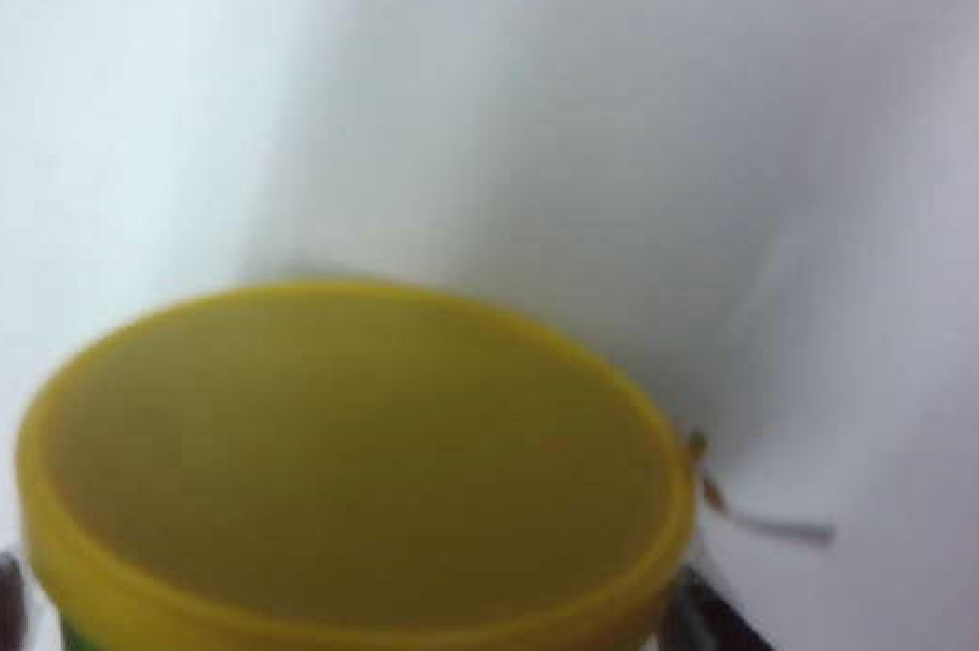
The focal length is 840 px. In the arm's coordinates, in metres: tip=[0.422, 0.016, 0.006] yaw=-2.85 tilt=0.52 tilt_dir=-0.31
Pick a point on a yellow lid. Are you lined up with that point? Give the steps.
Yellow lid: at (313, 484)
Spot straight below the gripper: (322, 570)
Error right in the picture ≈ -0.001 m
Error up in the picture ≈ 0.010 m
Picture right, in the arm's axes = (cos(yaw), sin(yaw)) = (cos(-2.85), sin(-2.85)) = (-0.958, -0.287)
Picture up, in the arm's axes = (-sin(yaw), cos(yaw)) = (0.287, -0.958)
Move = error right * picture right + error up * picture up = -0.001 * (-0.958, -0.287) + 0.010 * (0.287, -0.958) = (0.004, -0.009) m
New position = tip + move = (0.422, 0.016) + (0.004, -0.009) = (0.426, 0.007) m
Distance to move = sqrt(0.004^2 + (-0.009)^2) = 0.010 m
Lined up (within 0.02 m)? 0.010 < 0.02, so yes
